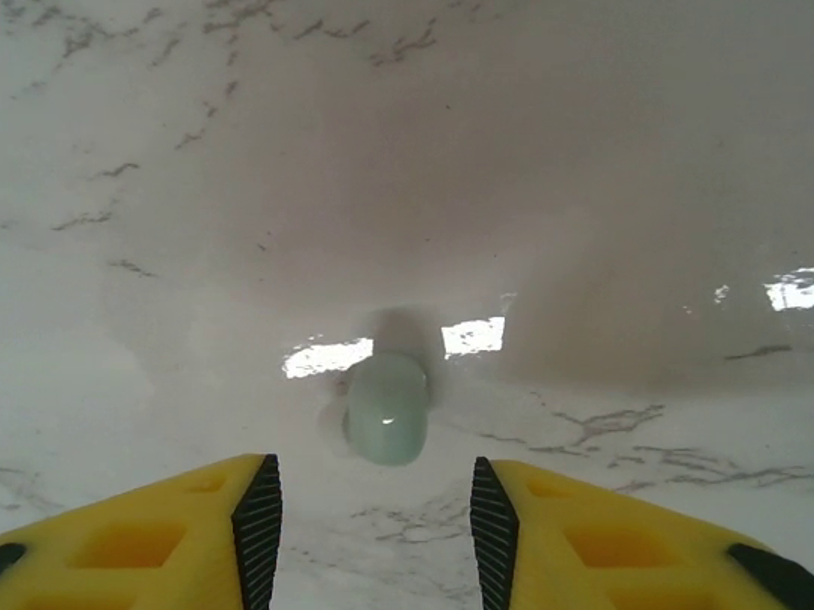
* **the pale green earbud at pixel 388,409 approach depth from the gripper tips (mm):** 13
